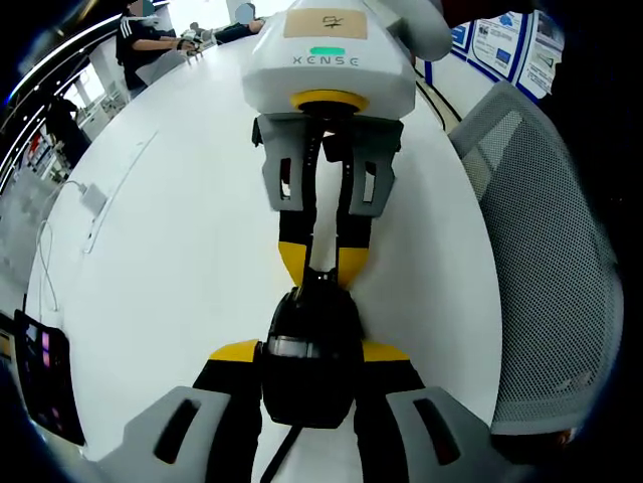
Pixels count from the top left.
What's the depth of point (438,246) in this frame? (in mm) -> 197 millimeters.
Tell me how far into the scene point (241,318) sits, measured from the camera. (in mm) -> 171 millimeters.
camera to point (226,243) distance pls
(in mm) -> 203 millimeters.
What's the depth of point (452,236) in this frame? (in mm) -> 200 millimeters.
